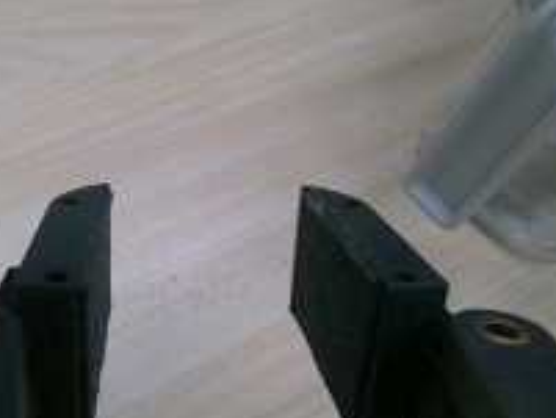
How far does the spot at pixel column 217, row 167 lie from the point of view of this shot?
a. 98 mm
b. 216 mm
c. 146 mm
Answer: b
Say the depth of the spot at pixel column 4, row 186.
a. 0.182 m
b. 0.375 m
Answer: a
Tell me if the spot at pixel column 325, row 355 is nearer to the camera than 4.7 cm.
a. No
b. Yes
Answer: a
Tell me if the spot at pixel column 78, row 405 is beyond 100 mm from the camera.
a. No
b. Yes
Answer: a
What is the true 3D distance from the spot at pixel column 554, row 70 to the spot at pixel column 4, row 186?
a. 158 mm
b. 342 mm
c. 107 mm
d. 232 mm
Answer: a
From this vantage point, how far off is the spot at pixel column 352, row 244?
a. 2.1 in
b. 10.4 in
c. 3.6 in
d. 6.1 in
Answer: c
